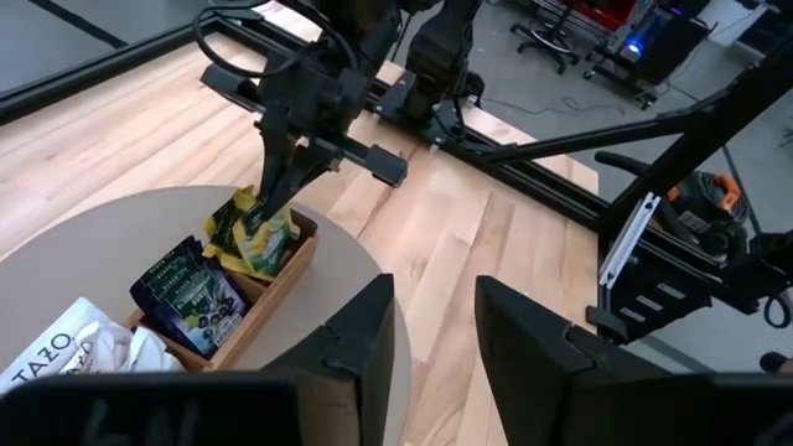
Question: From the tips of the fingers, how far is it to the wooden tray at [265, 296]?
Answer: Around 27.9 cm

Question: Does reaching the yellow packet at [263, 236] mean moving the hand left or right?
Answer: Left

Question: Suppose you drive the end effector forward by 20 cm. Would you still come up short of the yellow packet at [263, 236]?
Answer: Yes

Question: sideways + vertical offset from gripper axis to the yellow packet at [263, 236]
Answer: Left 14.1 cm / down 8.3 cm

